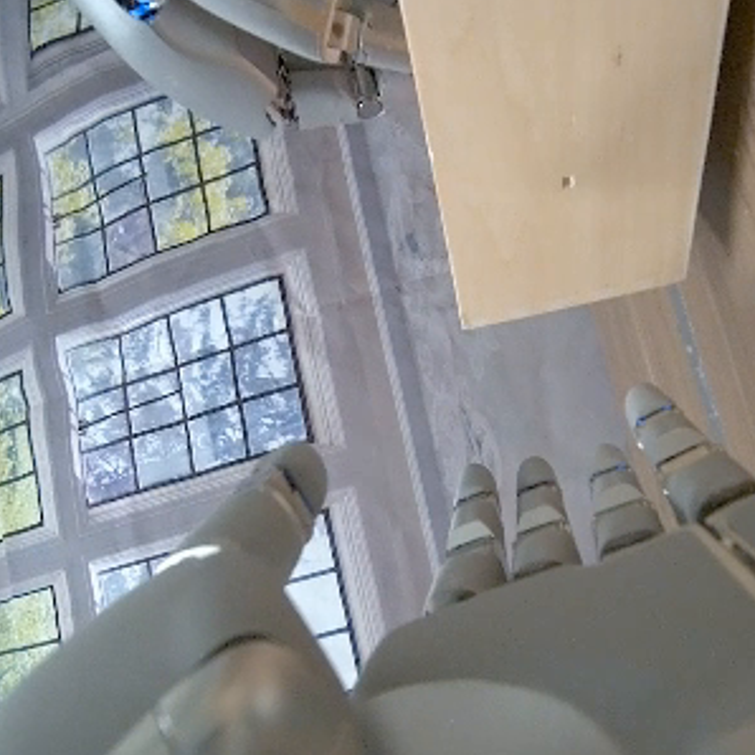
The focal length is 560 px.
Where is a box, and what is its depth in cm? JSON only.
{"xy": [578, 125], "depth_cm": 17.2}
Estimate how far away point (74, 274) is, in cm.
64.3
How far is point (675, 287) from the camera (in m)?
0.297
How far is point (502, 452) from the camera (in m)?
0.557
